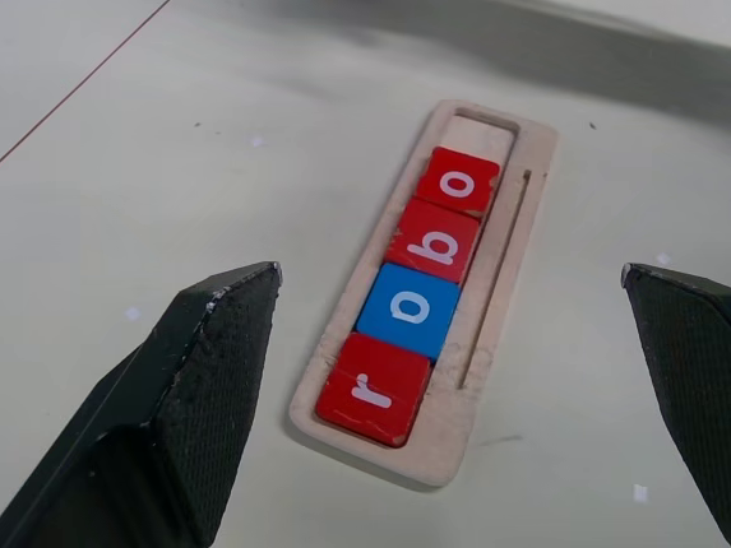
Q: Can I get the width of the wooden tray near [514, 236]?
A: That'd be about 61 millimetres.
